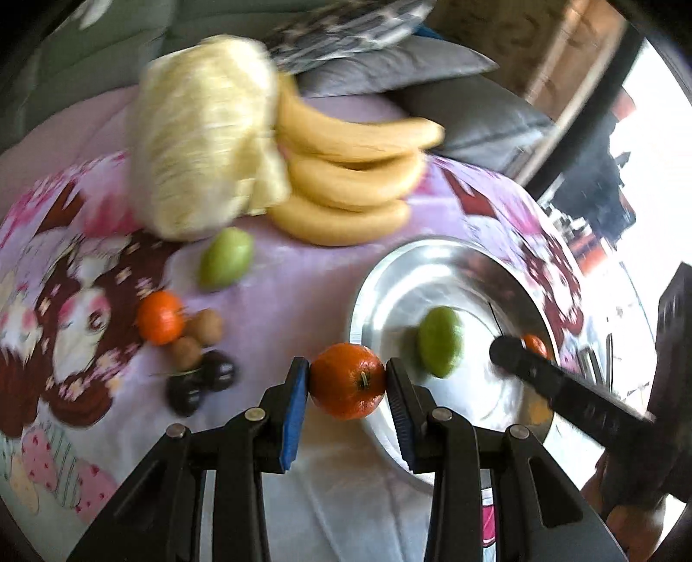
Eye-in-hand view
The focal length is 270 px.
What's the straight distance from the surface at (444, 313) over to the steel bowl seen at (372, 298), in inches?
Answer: 2.3 in
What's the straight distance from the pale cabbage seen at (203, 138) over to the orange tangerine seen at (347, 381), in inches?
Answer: 5.9 in
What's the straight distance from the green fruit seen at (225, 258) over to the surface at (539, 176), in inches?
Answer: 40.8 in
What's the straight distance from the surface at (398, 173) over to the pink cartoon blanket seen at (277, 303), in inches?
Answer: 6.5 in
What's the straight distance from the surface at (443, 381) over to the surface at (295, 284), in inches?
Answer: 5.9 in
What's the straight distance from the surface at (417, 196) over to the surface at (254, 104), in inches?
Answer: 9.8 in
